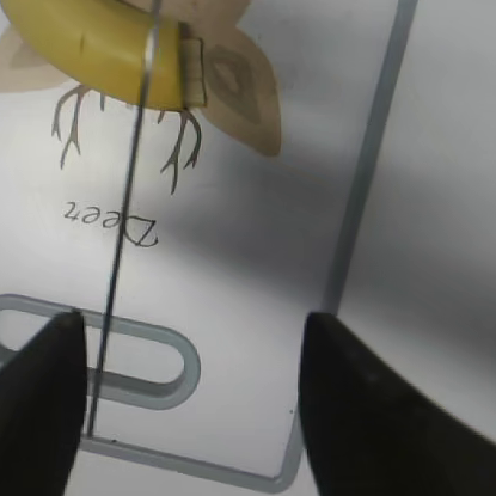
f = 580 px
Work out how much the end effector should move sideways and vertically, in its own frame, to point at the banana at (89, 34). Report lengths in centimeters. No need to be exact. 4 cm to the left, 5 cm up.
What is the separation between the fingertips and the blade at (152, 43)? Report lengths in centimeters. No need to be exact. ~15 cm.
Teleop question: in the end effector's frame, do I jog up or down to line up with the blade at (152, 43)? Up.
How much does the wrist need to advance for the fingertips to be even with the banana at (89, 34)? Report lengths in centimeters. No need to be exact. ~14 cm.
